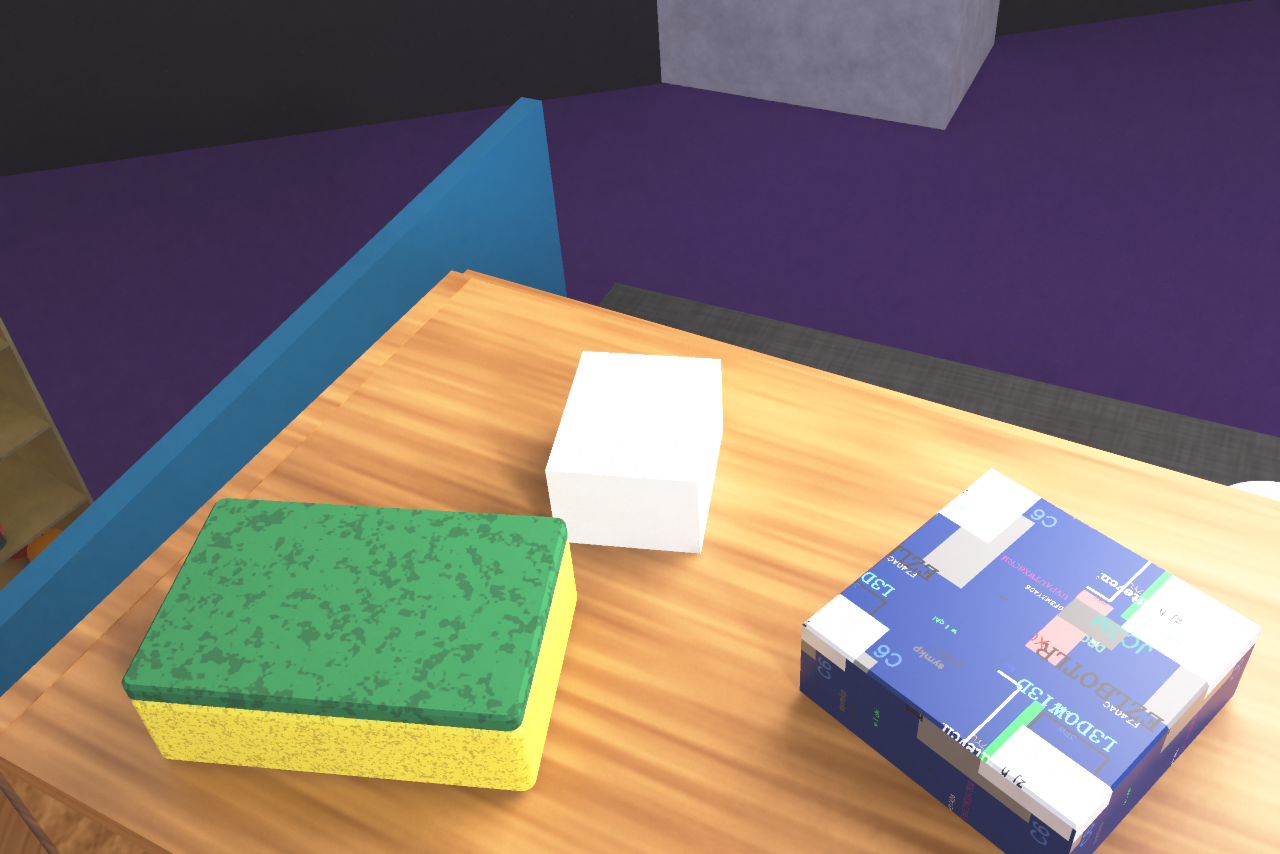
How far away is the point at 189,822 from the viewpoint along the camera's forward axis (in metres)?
0.311

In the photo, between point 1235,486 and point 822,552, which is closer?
point 822,552

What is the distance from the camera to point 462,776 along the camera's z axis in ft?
1.012

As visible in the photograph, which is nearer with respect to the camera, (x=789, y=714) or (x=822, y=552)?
(x=789, y=714)

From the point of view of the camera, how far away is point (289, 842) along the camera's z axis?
0.305 meters

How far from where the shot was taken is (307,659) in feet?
1.001

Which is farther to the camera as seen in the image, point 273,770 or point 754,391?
point 754,391

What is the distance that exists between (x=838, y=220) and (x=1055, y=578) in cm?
258.6

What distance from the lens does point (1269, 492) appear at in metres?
0.734

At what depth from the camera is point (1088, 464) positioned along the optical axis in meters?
0.381

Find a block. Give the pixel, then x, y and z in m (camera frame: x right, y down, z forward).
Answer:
(638, 451), at (0.000, 0.007, 0.355)

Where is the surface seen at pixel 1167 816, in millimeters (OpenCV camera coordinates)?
(122, 90, 296)

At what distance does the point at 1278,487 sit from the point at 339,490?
0.574 m

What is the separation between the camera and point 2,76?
3044mm

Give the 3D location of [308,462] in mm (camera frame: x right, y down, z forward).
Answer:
(-105, 11, 403)

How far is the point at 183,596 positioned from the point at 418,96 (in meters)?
3.096

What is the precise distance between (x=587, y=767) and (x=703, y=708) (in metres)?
0.033

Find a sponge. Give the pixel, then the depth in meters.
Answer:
[361,643], 0.308 meters

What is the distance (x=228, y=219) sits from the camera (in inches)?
117.85
